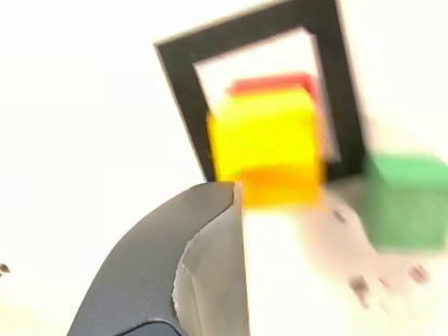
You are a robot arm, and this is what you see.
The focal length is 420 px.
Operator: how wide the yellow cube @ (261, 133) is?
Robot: about 4.0 centimeters
